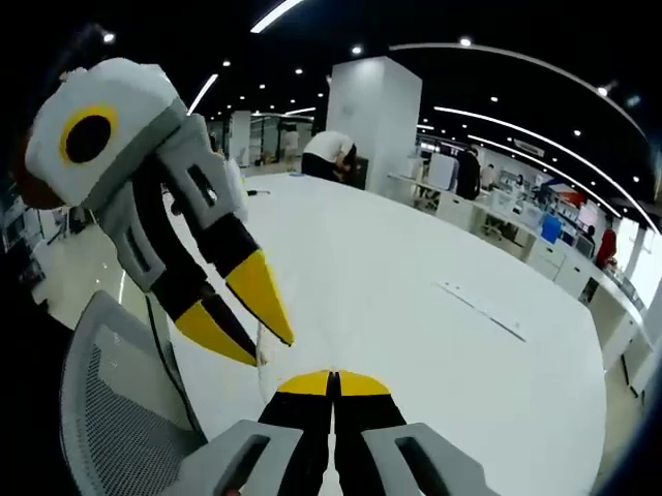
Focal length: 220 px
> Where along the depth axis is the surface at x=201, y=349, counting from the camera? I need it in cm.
28.7 cm
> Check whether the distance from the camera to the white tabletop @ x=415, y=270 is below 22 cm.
no
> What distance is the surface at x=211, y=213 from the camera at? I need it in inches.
3.5 in
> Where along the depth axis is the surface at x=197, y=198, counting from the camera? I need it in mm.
85 mm
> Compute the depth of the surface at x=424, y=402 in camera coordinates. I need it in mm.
247 mm
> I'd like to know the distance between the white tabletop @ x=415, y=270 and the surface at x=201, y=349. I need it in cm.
49.8 cm
